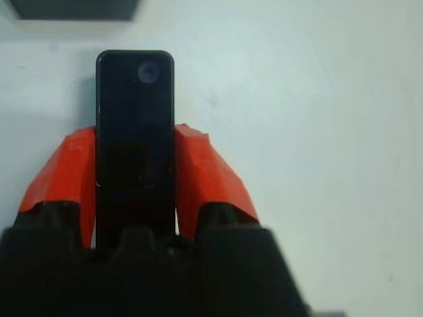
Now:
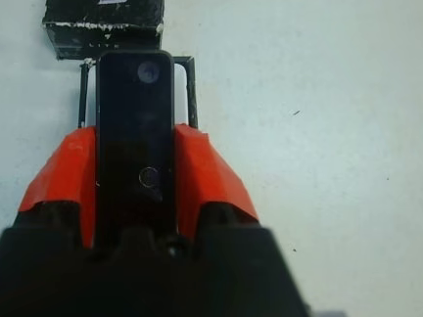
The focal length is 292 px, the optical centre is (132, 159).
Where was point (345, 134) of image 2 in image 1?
out of view
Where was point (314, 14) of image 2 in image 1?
out of view
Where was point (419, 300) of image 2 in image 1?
[331, 7]
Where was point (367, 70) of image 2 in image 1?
out of view
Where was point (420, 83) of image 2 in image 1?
out of view
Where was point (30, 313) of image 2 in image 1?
on the gripper
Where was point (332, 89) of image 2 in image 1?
out of view
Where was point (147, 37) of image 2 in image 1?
moved
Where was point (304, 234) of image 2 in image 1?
out of view
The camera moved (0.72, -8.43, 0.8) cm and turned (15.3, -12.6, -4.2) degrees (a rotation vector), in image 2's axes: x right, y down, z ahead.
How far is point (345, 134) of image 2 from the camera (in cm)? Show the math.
In image 1: out of view, so can't triangulate
Depth by eye ≈ 13.4 cm
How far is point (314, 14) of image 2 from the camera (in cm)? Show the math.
In image 1: out of view, so can't triangulate
Depth by eye ≈ 15.2 cm
